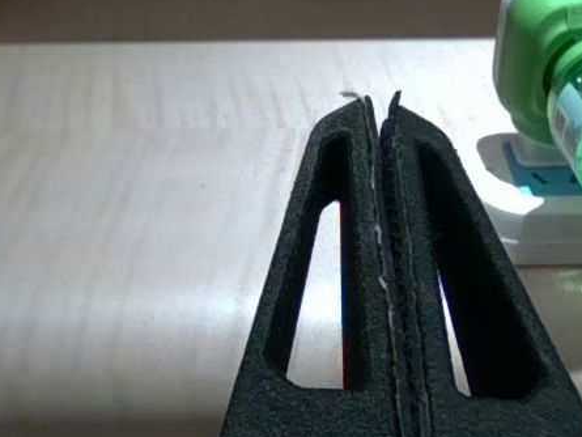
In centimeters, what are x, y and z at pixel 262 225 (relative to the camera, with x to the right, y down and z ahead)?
(-1.2, 0.3, 36.4)

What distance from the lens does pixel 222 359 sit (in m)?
0.329

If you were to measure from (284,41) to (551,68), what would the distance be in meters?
0.213

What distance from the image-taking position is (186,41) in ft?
1.500

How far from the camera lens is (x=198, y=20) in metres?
0.471

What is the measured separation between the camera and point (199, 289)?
342 mm

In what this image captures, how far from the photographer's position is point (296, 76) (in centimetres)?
43.1

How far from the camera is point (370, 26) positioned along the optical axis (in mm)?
463

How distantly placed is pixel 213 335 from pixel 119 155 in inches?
4.24

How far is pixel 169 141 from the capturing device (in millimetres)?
397

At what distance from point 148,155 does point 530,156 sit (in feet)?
0.559

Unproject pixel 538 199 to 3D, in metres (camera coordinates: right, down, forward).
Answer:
(0.095, -0.008, 0.325)

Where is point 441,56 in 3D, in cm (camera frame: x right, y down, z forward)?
(8.0, -8.6, 44.4)

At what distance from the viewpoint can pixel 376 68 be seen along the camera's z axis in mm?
436

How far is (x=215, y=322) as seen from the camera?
0.333 meters
